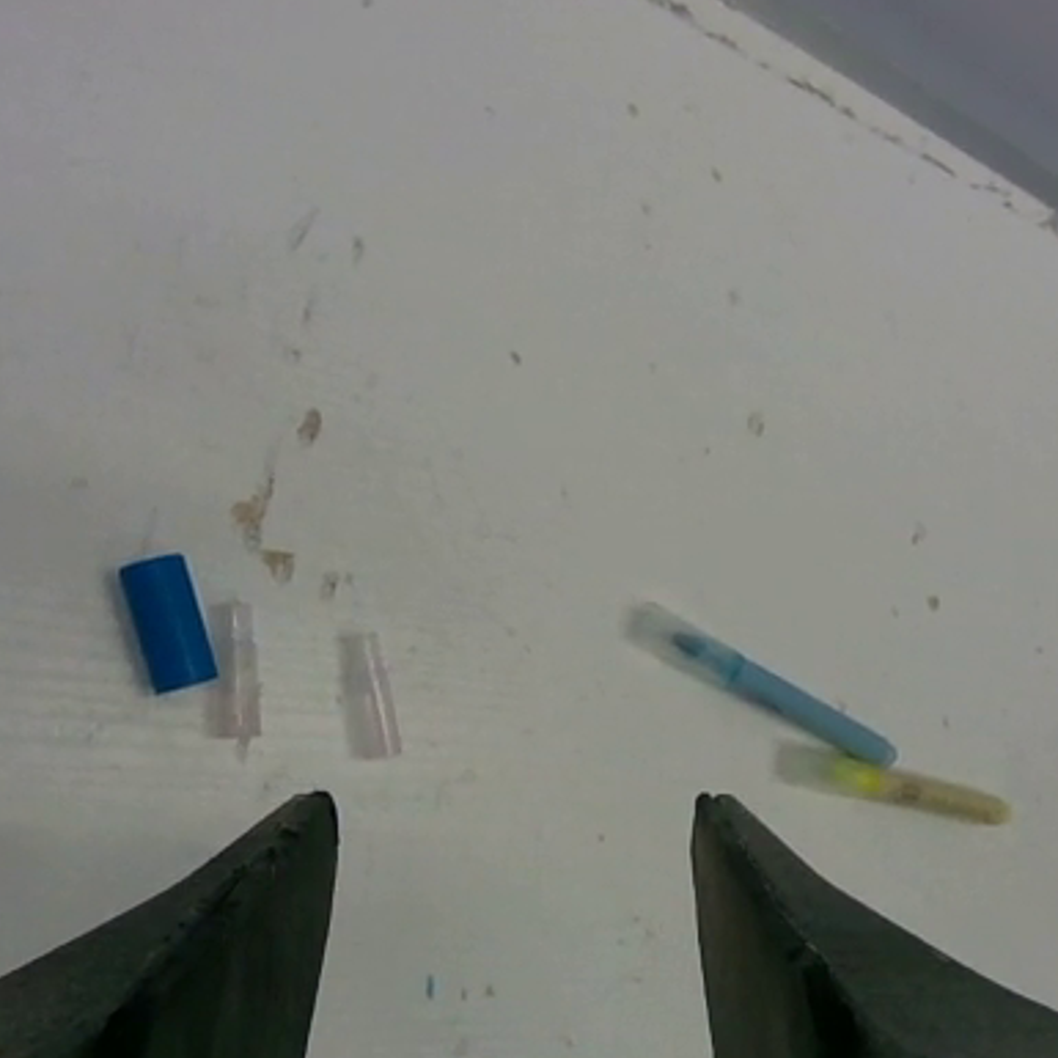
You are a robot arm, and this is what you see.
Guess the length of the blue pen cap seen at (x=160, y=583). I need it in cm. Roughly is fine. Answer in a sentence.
From one end to the other, the blue pen cap seen at (x=160, y=583) is roughly 3 centimeters.

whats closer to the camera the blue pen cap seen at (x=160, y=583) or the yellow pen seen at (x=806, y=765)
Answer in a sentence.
Comparing how far the blue pen cap seen at (x=160, y=583) and the yellow pen seen at (x=806, y=765) are from the camera, the nearer is the blue pen cap.

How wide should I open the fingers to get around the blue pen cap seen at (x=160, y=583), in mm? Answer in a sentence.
To grasp the blue pen cap seen at (x=160, y=583), the gripper must open about 15 millimeters.

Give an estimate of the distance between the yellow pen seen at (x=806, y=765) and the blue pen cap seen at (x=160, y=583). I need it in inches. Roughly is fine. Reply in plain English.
Straight-line distance, the yellow pen seen at (x=806, y=765) to the blue pen cap seen at (x=160, y=583): 9 inches.

